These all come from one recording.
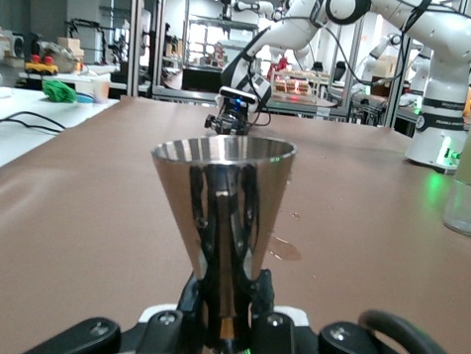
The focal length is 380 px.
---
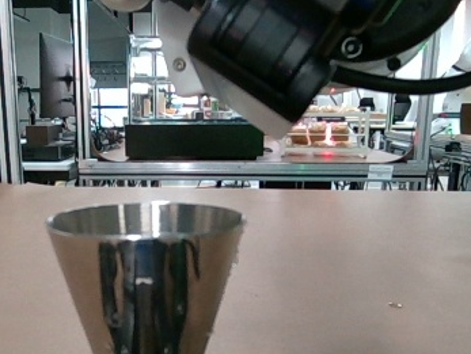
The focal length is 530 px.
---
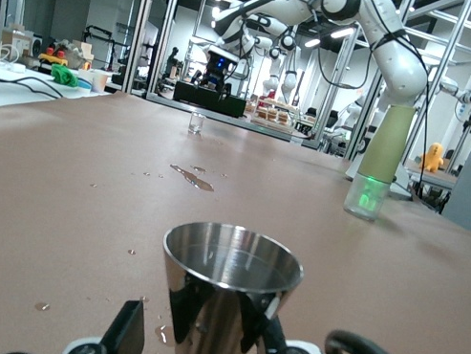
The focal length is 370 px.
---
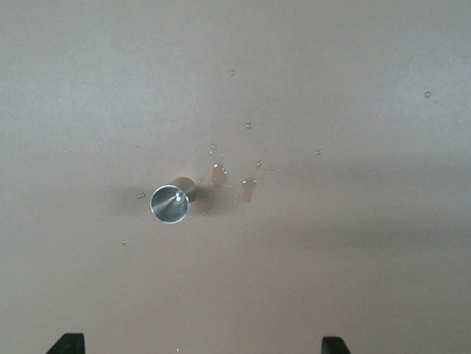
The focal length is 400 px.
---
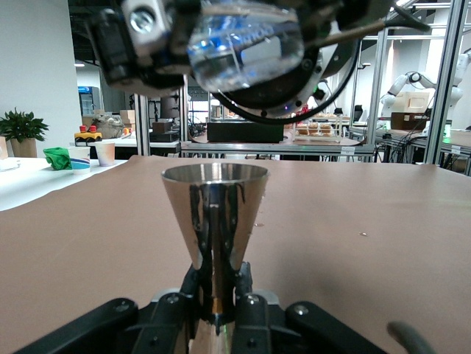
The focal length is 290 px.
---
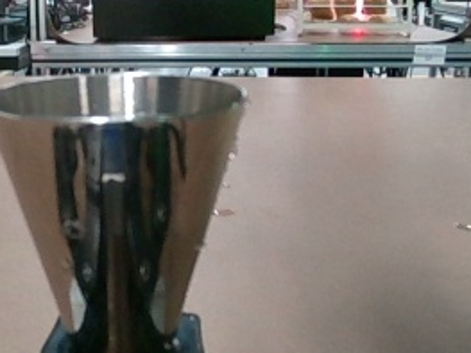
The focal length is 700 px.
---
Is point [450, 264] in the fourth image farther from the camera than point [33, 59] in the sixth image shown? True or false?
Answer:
false
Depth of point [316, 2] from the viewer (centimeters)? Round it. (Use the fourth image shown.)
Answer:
58 cm
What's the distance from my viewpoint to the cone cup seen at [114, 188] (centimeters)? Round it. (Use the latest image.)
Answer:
11 cm
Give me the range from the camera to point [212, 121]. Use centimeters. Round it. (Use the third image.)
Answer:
174 cm
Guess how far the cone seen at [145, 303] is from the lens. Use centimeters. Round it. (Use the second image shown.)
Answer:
11 cm
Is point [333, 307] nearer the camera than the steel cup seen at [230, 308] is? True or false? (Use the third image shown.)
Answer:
false
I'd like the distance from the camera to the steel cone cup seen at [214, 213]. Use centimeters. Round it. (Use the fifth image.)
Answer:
11 cm
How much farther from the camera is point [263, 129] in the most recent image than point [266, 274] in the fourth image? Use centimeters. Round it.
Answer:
19 cm
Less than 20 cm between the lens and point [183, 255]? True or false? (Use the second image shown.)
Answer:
true
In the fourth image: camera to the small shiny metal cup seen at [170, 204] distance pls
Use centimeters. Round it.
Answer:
51 cm
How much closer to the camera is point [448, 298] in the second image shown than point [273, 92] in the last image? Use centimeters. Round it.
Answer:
52 cm
